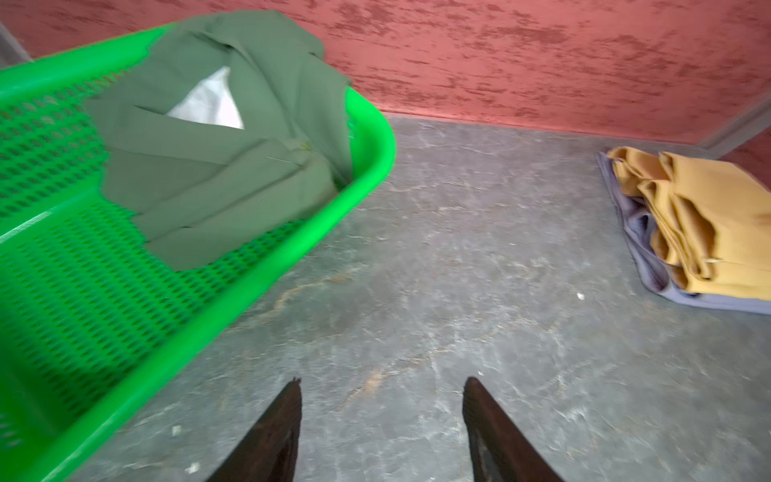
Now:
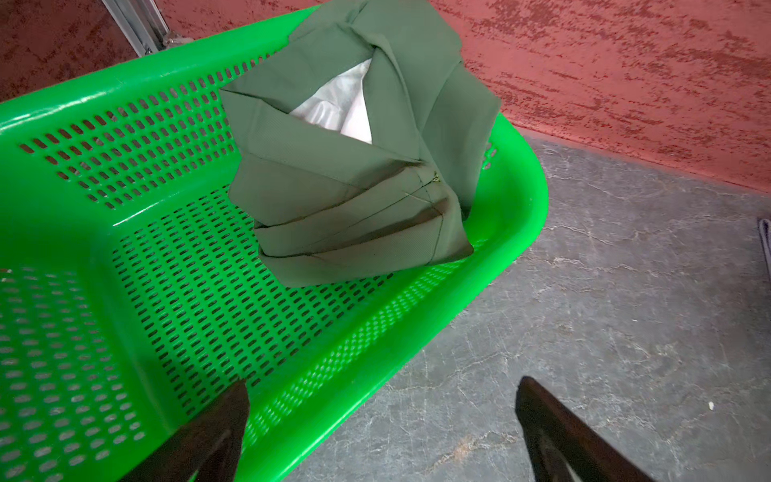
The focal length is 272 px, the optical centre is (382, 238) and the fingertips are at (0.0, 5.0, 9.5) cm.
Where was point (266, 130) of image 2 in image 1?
[132, 128]
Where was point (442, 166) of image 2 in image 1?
[317, 142]
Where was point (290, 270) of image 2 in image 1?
[172, 246]
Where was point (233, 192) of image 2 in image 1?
[106, 189]
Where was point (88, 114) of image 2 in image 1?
out of view
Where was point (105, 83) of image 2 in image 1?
out of view
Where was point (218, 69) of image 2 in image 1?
[75, 82]
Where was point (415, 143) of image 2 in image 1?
[285, 125]
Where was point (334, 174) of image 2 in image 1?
[206, 158]
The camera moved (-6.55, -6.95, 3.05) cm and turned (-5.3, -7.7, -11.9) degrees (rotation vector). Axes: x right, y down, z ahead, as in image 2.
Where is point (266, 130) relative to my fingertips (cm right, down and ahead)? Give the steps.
Match in image 1: (132, 128)
Lens distortion: small
Without the rotation = (132, 128) rotated by (5.3, 7.7, 11.9) degrees = (210, 67)
Parallax in y = 67 − 130 = -63 px
Pixels from centre = 67 − 238 = -171 px
Depth = (focal length × move down − pixels from centre × move ahead) ÷ parallax = (272 × (-6.95) − (-171) × 3.05) ÷ (-63) = (-1890.4 − (-521.55)) ÷ (-63) = -1368.85 ÷ (-63) = 21.7 cm
Right of the camera ≈ -9.3 cm
Down from the camera ≈ -8.1 cm
Offset = (right, down, depth) − fingertips = (-9.3, -8.1, 21.7) − (0.0, 5.0, 9.5) = (-9.3, -13.1, 12.2) cm
Between the fingers? no
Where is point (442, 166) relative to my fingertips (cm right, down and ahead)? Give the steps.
Match in image 1: (317, 142)
Lens distortion: small
Without the rotation = (317, 142) rotated by (5.3, 7.7, 11.9) degrees = (377, 107)
Parallax in x = 377 − 442 = -65 px
Pixels from centre = 377 − 382 = -5 px
Depth = (focal length × move right − pixels from centre × move ahead) ÷ parallax = (272 × (-6.55) − (-5) × 3.05) ÷ (-65) = (-1781.6 − (-15.25)) ÷ (-65) = -1766.35 ÷ (-65) = 27.2 cm
Right of the camera ≈ 6.0 cm
Down from the camera ≈ -6.8 cm
Offset = (right, down, depth) − fingertips = (6.0, -6.8, 27.2) − (0.0, 5.0, 9.5) = (6.0, -11.8, 17.7) cm
Between the fingers? no
